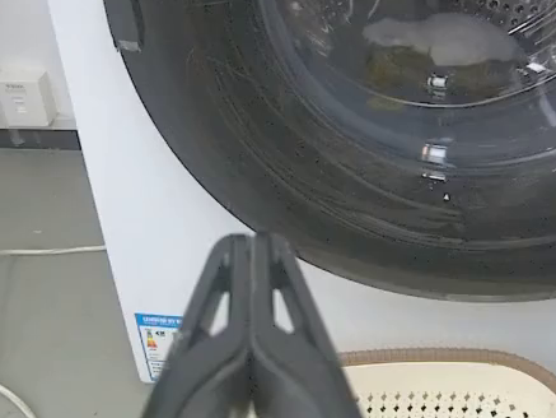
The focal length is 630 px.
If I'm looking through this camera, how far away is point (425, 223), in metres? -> ~0.472 metres.
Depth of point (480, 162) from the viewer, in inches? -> ~18.8 inches.
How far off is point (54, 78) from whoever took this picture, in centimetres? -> ~112.5 centimetres.
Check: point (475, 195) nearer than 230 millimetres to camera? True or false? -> False.
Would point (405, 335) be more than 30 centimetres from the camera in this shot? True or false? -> True.
